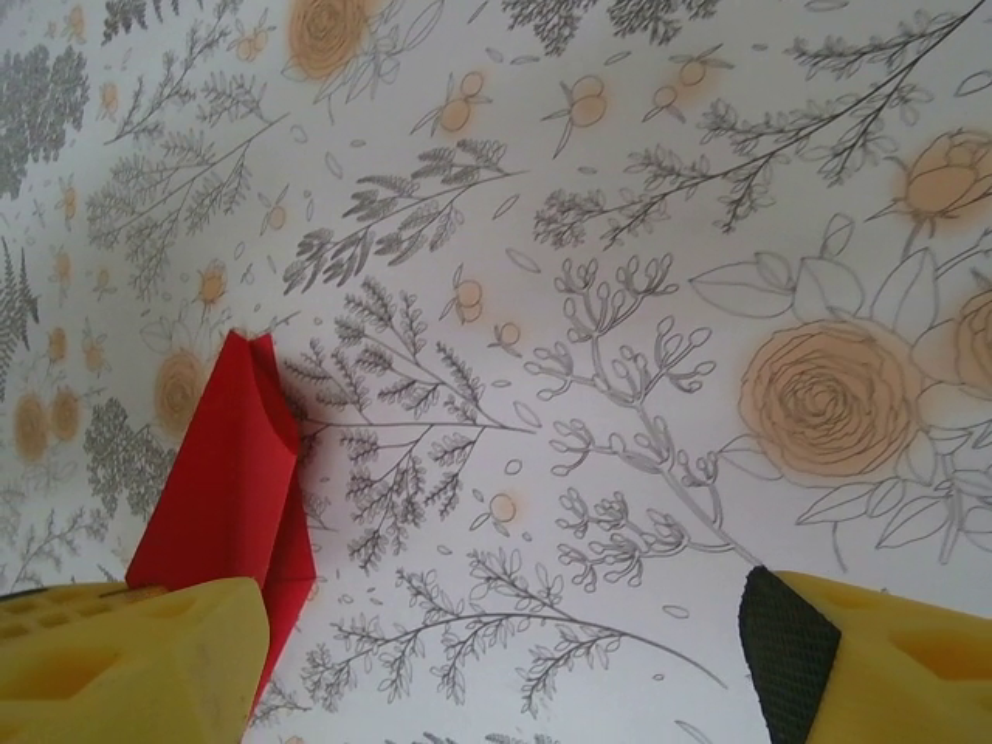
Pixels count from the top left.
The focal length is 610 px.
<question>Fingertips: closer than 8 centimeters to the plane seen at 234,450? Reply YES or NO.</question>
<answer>NO</answer>
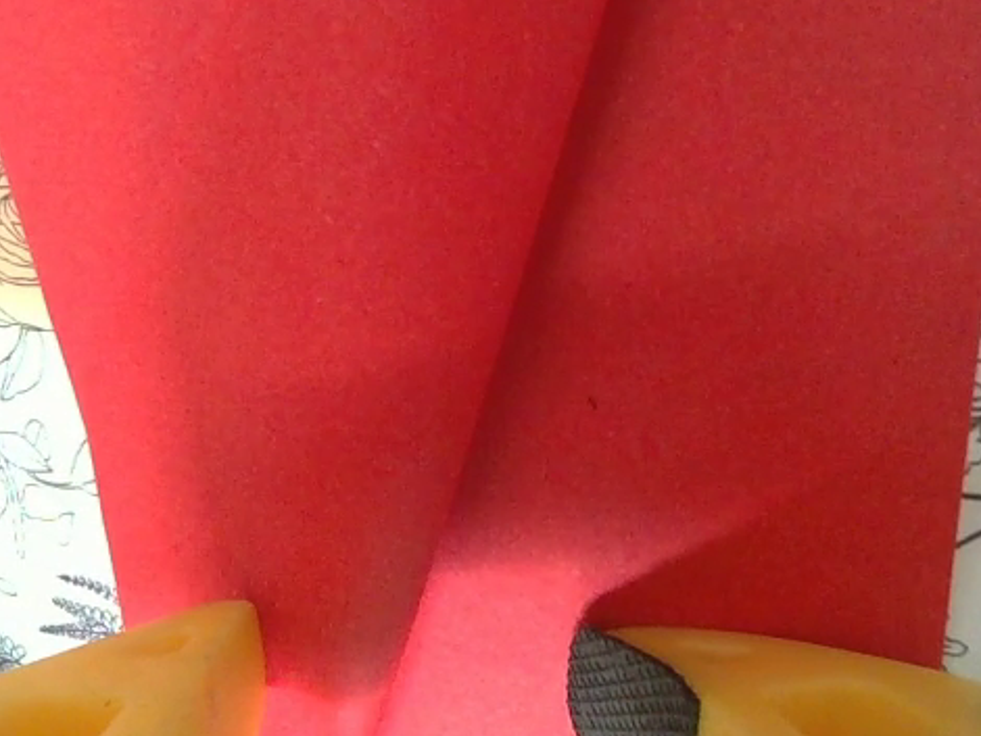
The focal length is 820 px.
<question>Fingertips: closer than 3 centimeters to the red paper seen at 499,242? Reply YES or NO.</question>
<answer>NO</answer>
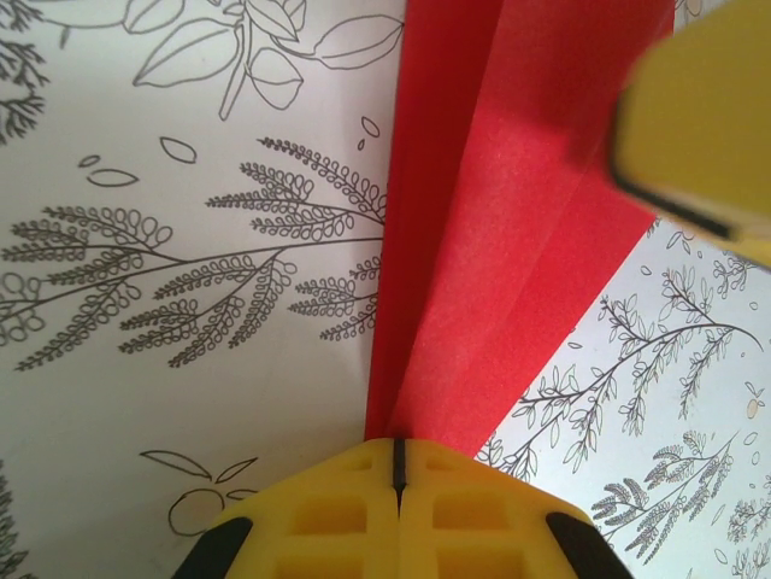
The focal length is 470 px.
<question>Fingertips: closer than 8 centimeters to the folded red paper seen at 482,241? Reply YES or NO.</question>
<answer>YES</answer>
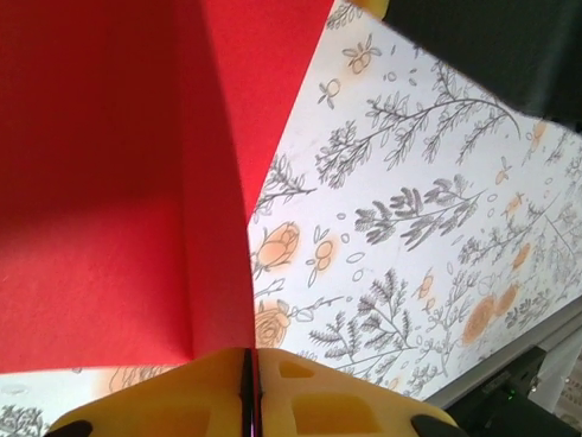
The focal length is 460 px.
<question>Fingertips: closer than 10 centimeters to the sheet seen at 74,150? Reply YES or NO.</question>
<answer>YES</answer>
